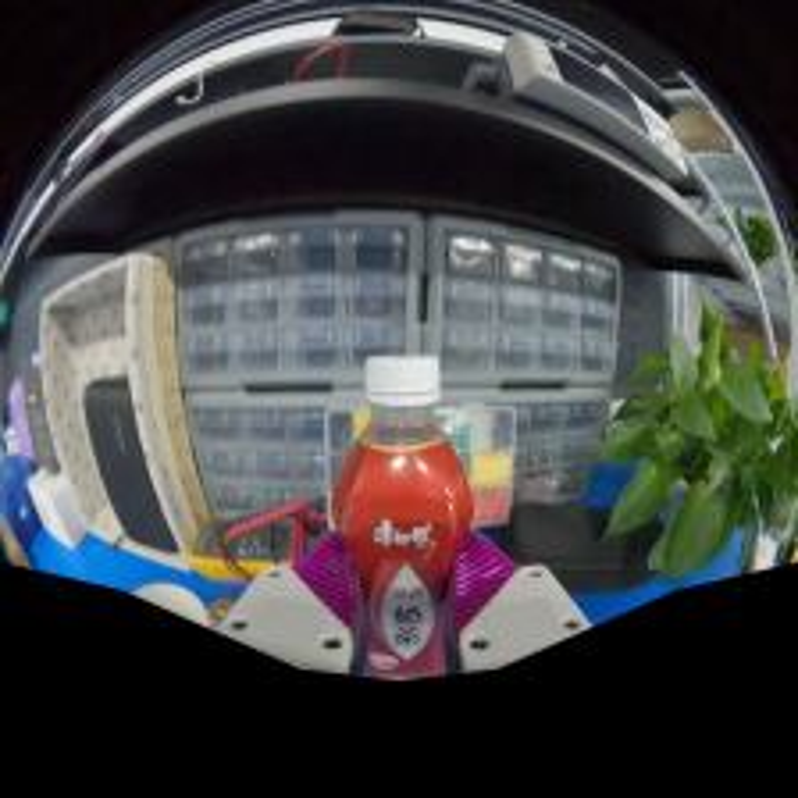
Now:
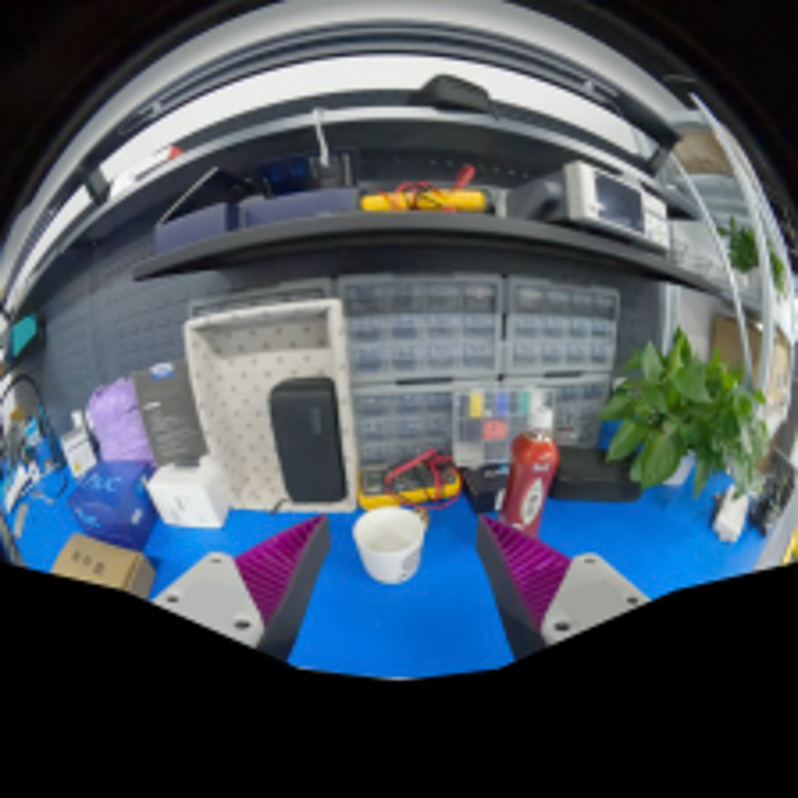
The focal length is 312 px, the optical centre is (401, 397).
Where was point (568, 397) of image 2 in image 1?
[542, 422]
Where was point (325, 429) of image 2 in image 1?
[129, 448]
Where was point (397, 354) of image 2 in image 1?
[244, 343]
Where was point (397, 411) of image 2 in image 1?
[250, 434]
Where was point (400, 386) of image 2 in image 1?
[251, 395]
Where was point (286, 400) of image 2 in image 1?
[95, 403]
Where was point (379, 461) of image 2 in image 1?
[238, 506]
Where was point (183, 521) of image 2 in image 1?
[52, 532]
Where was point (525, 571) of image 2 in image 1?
on the gripper
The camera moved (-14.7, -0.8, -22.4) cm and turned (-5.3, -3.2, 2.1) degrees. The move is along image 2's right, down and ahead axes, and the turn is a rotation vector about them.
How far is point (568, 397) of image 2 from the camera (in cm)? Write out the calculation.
Same point in image 1: (542, 422)
Lens distortion: too large to triangulate
Depth by eye ≈ 58.7 cm
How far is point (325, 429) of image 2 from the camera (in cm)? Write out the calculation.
Same point in image 1: (129, 448)
Lens distortion: too large to triangulate
Depth by eye ≈ 46.0 cm
